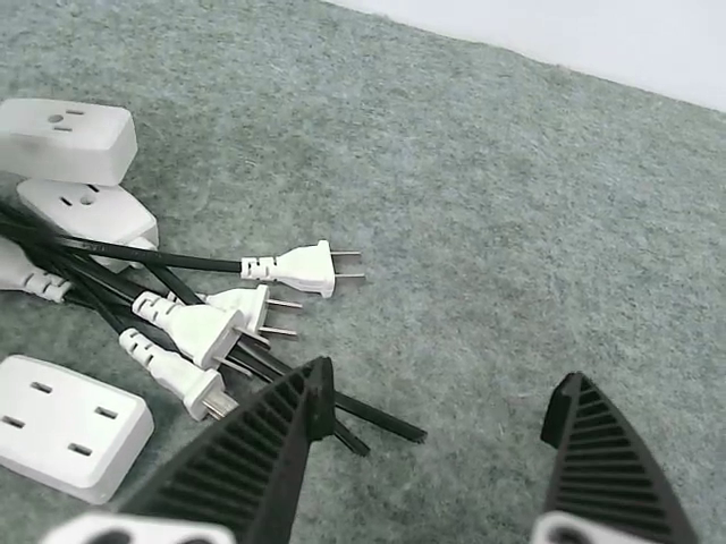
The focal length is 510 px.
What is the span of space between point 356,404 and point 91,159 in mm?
137

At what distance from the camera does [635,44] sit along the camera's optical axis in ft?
1.196

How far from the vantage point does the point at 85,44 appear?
270 mm

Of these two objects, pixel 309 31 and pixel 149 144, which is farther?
pixel 309 31

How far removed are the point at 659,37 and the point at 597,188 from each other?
0.165 m

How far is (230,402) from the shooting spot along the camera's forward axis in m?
0.178

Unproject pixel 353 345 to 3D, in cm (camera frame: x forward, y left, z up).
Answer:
(20.2, 0.8, -2.9)

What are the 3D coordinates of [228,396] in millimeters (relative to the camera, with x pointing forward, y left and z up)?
(181, 51, -44)

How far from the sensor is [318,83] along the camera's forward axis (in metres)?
0.288

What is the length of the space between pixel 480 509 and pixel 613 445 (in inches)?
3.72

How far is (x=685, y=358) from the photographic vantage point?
229 millimetres

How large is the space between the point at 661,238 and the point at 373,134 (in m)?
0.161

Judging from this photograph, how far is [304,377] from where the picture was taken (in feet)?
0.387

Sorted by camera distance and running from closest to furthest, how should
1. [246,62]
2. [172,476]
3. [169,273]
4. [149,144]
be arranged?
1. [172,476]
2. [169,273]
3. [149,144]
4. [246,62]

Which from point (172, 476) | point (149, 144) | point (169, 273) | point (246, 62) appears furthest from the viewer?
point (246, 62)

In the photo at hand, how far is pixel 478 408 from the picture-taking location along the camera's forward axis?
19.7 cm

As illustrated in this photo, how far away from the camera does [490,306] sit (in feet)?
0.738

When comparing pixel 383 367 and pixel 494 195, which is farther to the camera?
pixel 494 195

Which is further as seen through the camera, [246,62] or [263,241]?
[246,62]

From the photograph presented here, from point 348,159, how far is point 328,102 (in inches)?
1.70

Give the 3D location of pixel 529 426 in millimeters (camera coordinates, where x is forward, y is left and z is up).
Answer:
(197, -60, -59)

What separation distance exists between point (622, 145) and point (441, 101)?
0.112m

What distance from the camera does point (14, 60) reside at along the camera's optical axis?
25.4 centimetres
